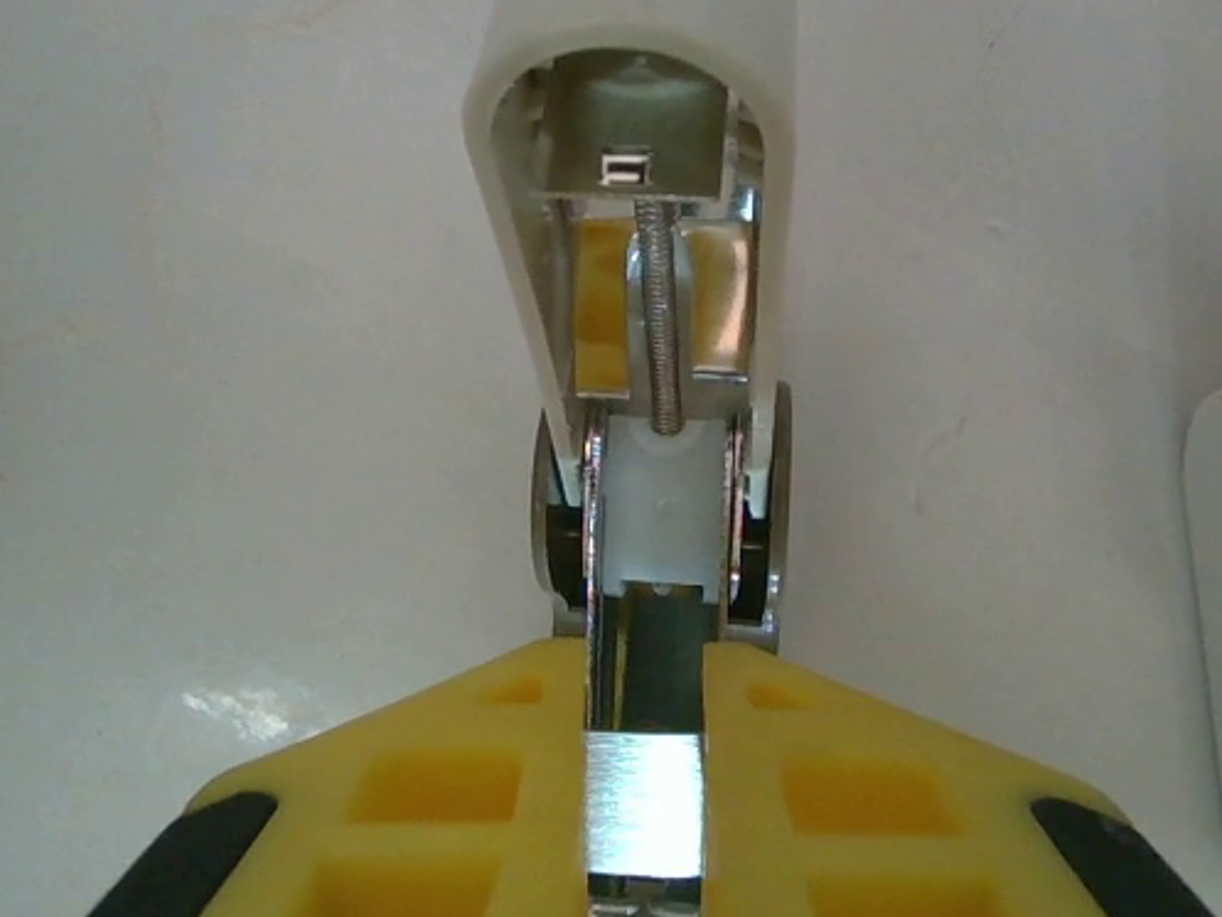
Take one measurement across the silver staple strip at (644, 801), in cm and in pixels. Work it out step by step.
Actual span ≈ 1.2 cm
Edges: (644, 733), (644, 878)
Span in the image = 878 - 733 = 145 px
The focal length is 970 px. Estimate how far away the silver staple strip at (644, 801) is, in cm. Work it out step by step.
Depth = focal length * actual span / span in the image = 970 * 1.2 / 145 = 8.0 cm
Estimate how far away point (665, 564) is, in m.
0.099
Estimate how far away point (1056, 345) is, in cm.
12.0
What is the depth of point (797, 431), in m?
0.123
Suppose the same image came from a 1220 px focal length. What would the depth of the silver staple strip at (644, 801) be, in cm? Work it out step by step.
Depth = focal length * actual span / span in the image = 1220 * 1.2 / 145 = 10.1 cm
